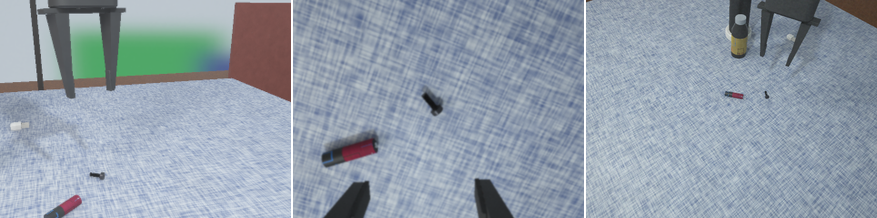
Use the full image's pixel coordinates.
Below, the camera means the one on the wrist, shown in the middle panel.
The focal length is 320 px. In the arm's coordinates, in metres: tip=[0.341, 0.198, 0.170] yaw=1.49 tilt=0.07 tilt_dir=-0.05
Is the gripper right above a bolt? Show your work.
Bolt: at (432, 105)
Where the gripper would land: (428, 103)
Error right in the picture ≈ 0.003 m
Error up in the picture ≈ -0.002 m
Picture right, in the arm's axes = (cos(yaw), sin(yaw)) = (cos(1.49), sin(1.49)) = (0.081, 0.997)
Picture up, in the arm's axes = (-sin(yaw), cos(yaw)) = (-0.997, 0.081)
Move = error right · picture right + error up · picture up = 0.003 · (0.081, 0.997) + (-0.002) · (-0.997, 0.081) = (0.002, 0.003) m
New position = tip + move = (0.341, 0.198) + (0.002, 0.003) = (0.343, 0.201) m
Distance to move = √(0.002² + 0.003²) = 0.004 m
Lined up (within 0.02 m)? 0.004 < 0.02, so yes
